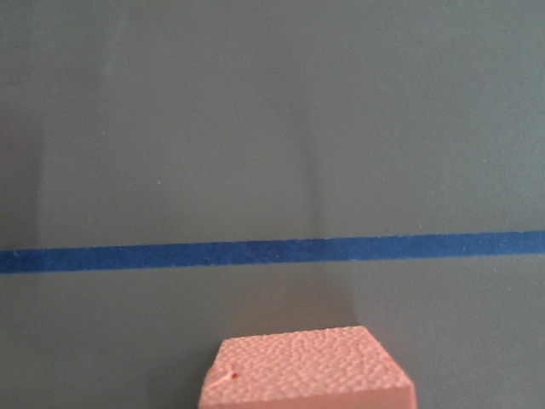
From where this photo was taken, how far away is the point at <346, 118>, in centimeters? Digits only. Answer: 17.1
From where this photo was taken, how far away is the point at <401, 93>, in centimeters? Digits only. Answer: 17.2
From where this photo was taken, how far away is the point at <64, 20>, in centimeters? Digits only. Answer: 17.0
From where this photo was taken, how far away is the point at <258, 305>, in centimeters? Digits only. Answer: 16.7
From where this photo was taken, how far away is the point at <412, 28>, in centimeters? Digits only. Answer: 17.3
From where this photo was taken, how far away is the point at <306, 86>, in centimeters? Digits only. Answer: 17.1
